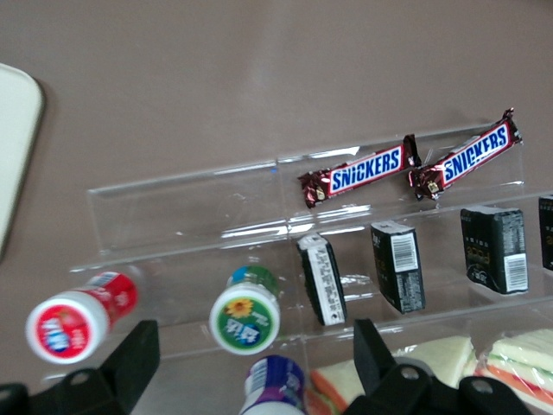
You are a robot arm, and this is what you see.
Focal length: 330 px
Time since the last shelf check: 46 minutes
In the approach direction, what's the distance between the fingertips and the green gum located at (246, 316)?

10.3 cm

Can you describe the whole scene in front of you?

A clear plastic organizer sits on a grayish-brown surface, holding wrapped Snickers candy, small black boxes and colorful round containers with white parts. Wrapped sandwiches are visible at the lower right, and part of a white object with a rounded corner is at the left. Your black gripper fingers show along the bottom edge.

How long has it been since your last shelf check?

46 minutes

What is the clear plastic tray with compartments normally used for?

It is used for holding and sorting small items.

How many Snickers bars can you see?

Two Snickers bars

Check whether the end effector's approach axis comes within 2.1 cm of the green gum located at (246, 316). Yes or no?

No

